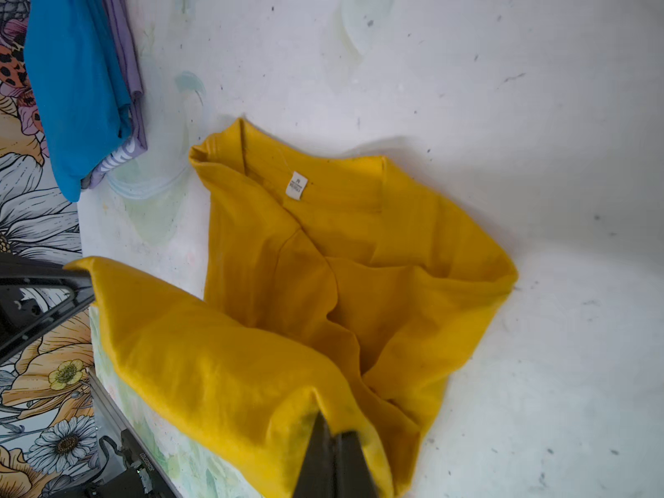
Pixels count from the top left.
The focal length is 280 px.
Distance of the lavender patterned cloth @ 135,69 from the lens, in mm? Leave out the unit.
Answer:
314
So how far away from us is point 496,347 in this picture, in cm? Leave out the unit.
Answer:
13.6
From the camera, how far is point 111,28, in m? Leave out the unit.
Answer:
0.311
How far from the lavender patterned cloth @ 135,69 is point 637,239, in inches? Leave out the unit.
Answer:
16.9
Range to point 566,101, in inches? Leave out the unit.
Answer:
4.5
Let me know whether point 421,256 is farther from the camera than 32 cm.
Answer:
No
